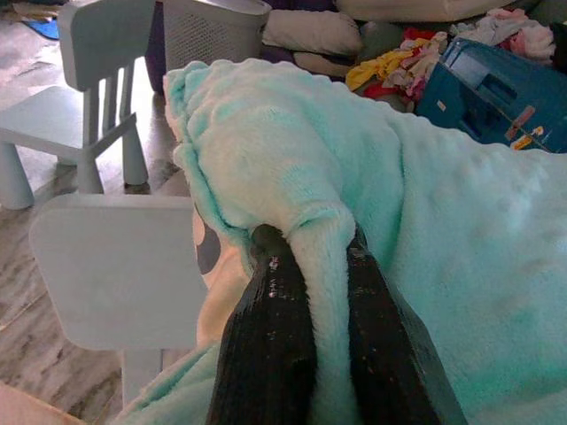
Is the spot at (101, 291) less than 20 cm from the camera? no
Answer this for the image: the spot at (200, 200) closer to the camera than the spot at (547, 63)? yes
does the spot at (366, 193) sit further than 6 cm away from the lens yes
What is the distance between the camera and the spot at (305, 327) (cm)? Just the number. 6.1
Estimate the distance between the camera and the spot at (484, 260). Report lengths in cm. Just the number. 11.8
What's the depth to the spot at (553, 288) (cm)? Just the number. 11.2
Checking: how far is the spot at (101, 291) from the spot at (366, 193) (cm)? Just the number. 31.0
How far apart, point to point, are the spot at (200, 200) and the spot at (547, 63) (cm)? Just the number. 136.8
